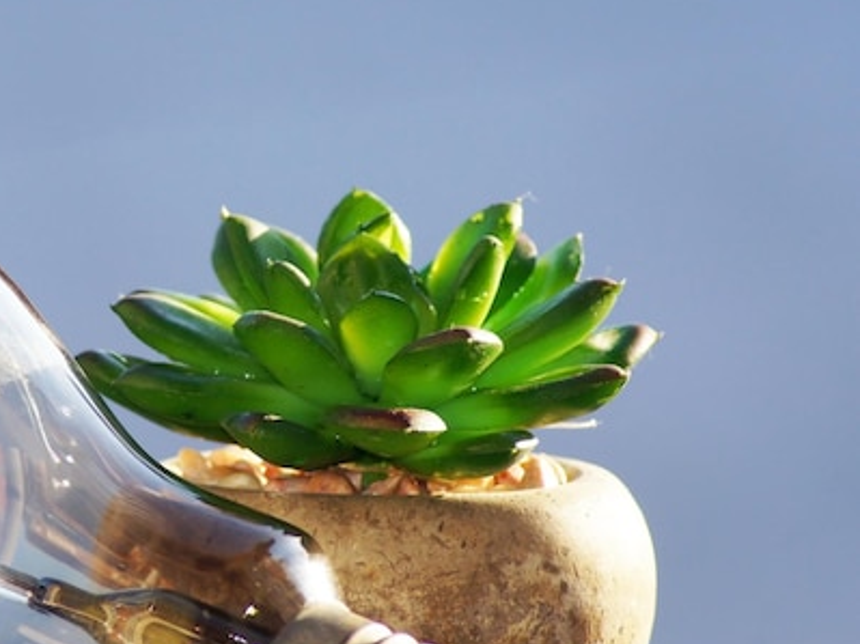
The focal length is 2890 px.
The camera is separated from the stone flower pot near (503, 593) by 30 centimetres.
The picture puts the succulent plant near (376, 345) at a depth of 30 centimetres.
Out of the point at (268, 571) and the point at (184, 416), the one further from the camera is the point at (184, 416).
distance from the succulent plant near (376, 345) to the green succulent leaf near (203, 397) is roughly 2 centimetres
